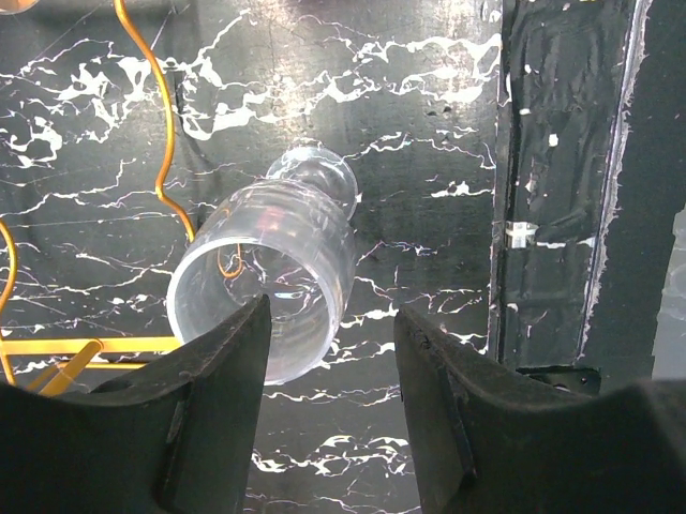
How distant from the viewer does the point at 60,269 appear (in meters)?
0.34

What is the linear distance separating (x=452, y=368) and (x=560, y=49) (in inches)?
10.40

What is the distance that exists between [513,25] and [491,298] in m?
0.19

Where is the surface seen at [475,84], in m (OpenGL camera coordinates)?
(0.092, 0.115, -0.273)

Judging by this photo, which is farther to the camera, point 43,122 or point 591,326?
point 591,326

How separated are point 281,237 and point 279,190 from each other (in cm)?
3.6

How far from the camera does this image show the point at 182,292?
146 millimetres

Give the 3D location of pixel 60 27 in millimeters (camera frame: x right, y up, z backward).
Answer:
(-180, 153, -273)

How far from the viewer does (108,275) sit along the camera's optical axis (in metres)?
0.34

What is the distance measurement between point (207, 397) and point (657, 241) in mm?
347

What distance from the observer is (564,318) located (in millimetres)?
335

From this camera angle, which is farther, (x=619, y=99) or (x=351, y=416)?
(x=351, y=416)

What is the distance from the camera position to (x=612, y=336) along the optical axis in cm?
33.6

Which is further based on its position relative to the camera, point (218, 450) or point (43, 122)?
point (43, 122)

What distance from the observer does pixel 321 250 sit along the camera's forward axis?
146mm

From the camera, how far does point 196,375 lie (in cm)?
8.2

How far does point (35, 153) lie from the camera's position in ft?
1.00
